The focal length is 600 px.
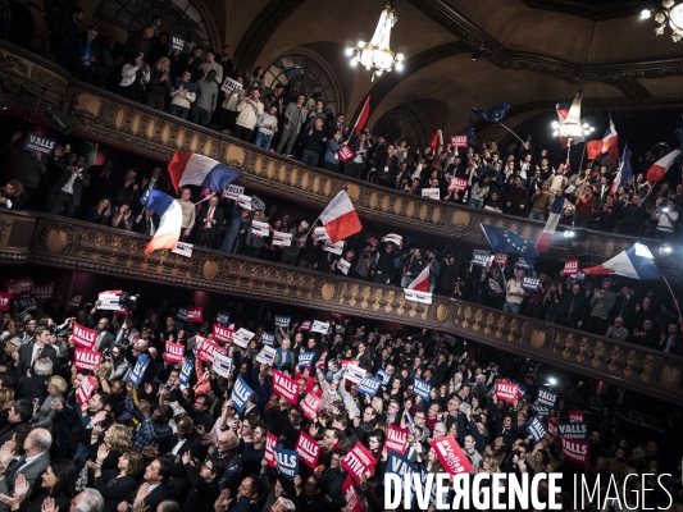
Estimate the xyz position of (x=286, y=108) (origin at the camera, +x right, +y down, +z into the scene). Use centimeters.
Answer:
(-140, -376, 1511)

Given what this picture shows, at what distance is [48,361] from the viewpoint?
7.23 metres

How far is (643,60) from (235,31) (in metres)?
11.9

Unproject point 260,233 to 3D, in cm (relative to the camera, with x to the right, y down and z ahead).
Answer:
(-191, -53, 1410)

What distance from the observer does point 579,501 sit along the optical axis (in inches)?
326

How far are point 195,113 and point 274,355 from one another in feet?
20.2

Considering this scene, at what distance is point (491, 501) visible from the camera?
7.76 meters

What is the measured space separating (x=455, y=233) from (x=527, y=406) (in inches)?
280

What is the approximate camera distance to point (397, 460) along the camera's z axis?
692cm

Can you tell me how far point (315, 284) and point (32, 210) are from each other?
7.44 metres

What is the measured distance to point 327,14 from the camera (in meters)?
16.9

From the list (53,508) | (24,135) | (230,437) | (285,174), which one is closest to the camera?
(53,508)

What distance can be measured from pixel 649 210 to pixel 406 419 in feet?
30.7

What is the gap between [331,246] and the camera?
16138mm

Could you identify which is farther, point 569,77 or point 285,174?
point 569,77

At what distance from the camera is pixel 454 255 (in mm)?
20619

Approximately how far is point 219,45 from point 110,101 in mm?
5017

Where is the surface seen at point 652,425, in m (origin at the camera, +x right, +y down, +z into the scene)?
(7.89, 4.30, 15.21)

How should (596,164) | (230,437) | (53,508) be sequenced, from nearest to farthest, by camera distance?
1. (53,508)
2. (230,437)
3. (596,164)

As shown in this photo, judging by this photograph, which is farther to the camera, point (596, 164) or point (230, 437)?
point (596, 164)

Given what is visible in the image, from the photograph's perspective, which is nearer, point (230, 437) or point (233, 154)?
point (230, 437)

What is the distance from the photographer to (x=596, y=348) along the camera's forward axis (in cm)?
1493

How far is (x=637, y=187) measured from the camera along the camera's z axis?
1600 cm
